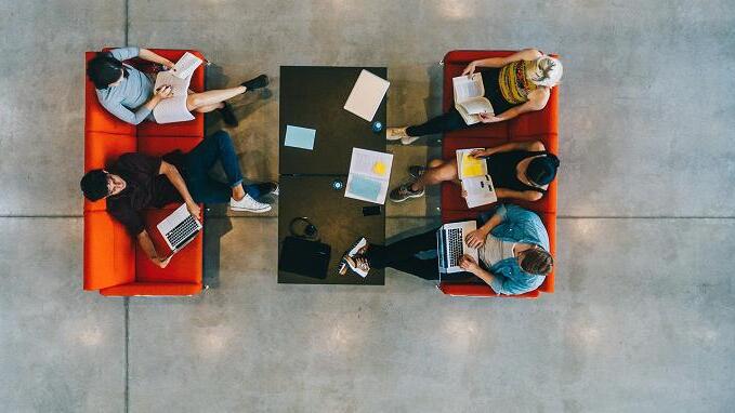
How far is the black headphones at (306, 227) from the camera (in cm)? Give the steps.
Edges: (288, 229), (318, 229)
True size ≈ 20.4 cm
Size in the image = 318 - 288 = 30 px
Focal length ≈ 460 px
Depth = focal length × true size / size in the image = 460 × 20.4 / 30 = 312.8 cm
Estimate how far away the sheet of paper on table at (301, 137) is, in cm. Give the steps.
Edges: (284, 135), (314, 140)
True size ≈ 21.7 cm
Size in the image = √((314 - 284)² + (140 - 135)²) = 30 px
Depth = focal length × true size / size in the image = 460 × 21.7 / 30 = 332.7 cm
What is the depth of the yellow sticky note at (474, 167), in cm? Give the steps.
Edges: (462, 167), (486, 167)
True size ≈ 17.1 cm
Size in the image = 486 - 462 = 24 px
Depth = focal length × true size / size in the image = 460 × 17.1 / 24 = 327.8 cm
